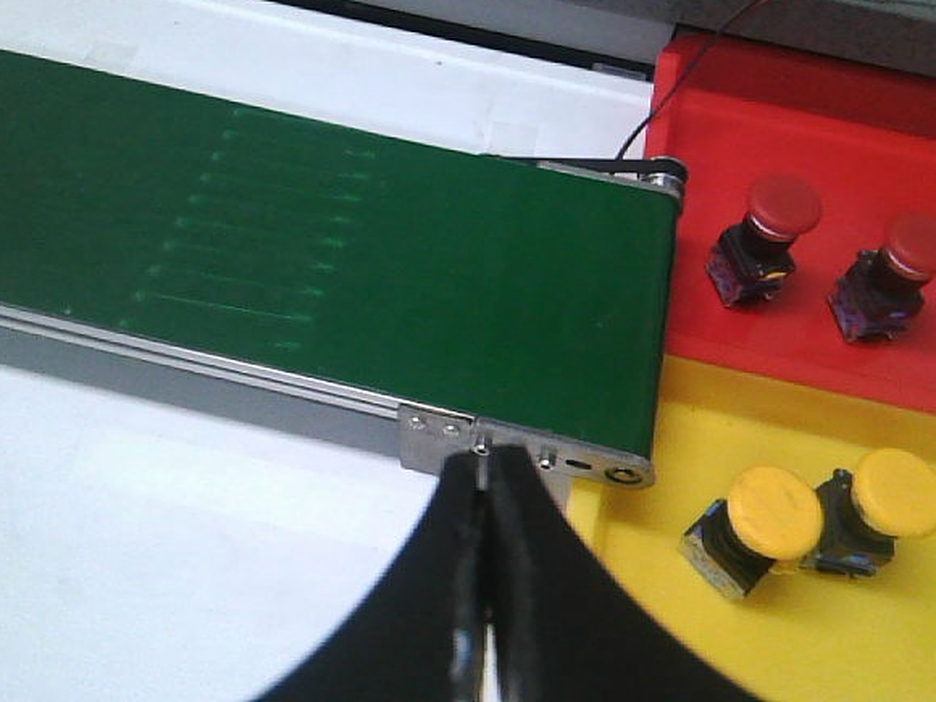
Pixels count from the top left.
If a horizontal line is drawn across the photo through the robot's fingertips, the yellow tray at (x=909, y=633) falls below it.
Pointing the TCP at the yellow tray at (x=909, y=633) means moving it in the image down.
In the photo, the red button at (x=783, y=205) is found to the right of the gripper.
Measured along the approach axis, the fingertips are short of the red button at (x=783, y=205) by 0.300m.
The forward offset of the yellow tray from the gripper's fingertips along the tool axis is 0.195m.
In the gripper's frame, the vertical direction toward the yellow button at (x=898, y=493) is down.
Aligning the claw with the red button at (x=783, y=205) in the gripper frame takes 0.150m to the right and 0.028m down.
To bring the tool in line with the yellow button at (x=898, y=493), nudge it right.
